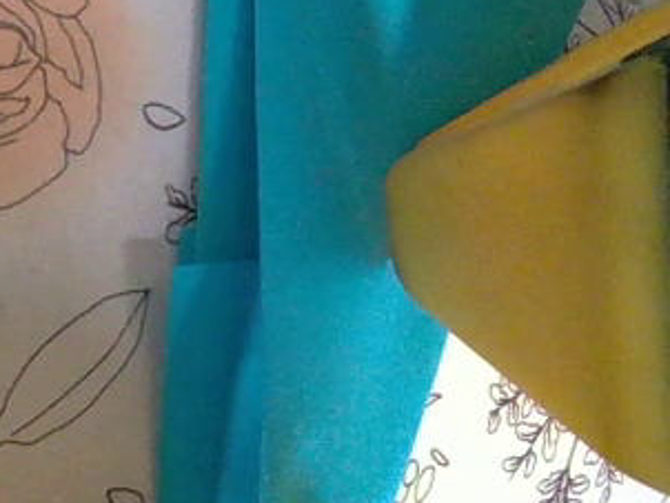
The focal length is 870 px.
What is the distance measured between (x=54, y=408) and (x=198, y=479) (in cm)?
1.8

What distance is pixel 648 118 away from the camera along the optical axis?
0.067 m

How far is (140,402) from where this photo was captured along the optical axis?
0.090 m

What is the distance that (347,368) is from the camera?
100 millimetres

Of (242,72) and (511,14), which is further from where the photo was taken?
(511,14)

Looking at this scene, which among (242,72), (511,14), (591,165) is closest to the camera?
(591,165)

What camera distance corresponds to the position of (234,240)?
0.306 ft

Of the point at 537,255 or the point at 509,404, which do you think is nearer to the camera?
the point at 537,255

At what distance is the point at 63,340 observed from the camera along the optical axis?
3.31 inches

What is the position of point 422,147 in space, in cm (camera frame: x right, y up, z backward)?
(0.9, 1.1, -9.4)

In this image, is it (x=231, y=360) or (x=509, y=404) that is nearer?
(x=231, y=360)

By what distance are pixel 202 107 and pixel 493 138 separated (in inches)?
1.21

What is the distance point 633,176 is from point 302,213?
0.124ft

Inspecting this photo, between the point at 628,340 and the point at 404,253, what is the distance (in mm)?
33

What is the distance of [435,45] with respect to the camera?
0.107 m

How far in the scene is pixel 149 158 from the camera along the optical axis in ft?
0.292

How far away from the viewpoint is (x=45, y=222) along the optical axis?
83mm

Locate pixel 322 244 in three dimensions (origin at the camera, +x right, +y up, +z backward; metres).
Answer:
(-0.002, 0.001, -0.097)

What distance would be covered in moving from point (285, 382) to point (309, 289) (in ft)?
0.035

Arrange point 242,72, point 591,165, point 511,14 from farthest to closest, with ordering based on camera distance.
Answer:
point 511,14, point 242,72, point 591,165

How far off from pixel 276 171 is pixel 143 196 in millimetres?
15

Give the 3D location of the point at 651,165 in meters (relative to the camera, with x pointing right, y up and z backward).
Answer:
(0.023, 0.006, -0.068)

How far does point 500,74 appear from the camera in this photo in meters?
0.114
